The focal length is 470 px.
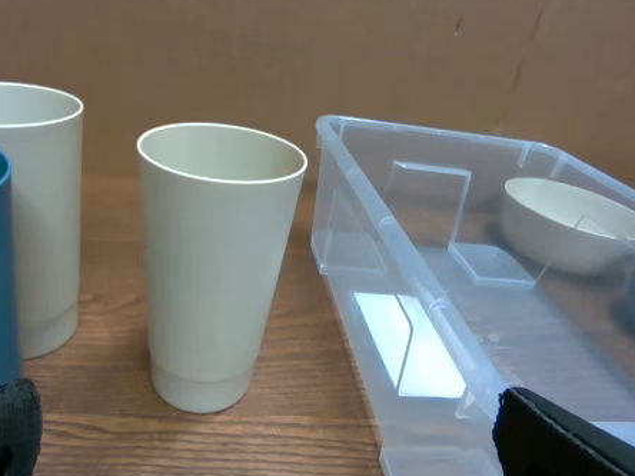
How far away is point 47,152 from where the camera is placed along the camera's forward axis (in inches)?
9.57

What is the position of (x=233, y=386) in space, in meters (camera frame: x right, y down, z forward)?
(-0.054, 0.095, 0.294)

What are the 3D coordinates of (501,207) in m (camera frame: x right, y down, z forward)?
(0.212, -0.035, 0.565)

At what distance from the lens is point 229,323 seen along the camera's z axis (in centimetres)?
25.7

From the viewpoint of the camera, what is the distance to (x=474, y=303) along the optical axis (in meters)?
0.470

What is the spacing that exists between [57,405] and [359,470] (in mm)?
191

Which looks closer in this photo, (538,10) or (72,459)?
(72,459)

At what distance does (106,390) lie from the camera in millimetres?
291

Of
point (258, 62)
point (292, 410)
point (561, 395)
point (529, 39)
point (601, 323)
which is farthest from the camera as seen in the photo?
point (529, 39)

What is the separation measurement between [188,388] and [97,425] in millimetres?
58

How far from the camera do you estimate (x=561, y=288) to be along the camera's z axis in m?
0.509

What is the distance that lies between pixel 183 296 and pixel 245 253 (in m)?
0.044

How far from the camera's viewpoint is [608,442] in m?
0.074

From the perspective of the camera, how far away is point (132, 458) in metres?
0.256

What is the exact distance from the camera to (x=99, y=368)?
0.306 m

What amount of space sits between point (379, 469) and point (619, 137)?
617 millimetres

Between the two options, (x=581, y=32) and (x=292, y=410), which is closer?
(x=292, y=410)

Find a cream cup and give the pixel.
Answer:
(220,266)
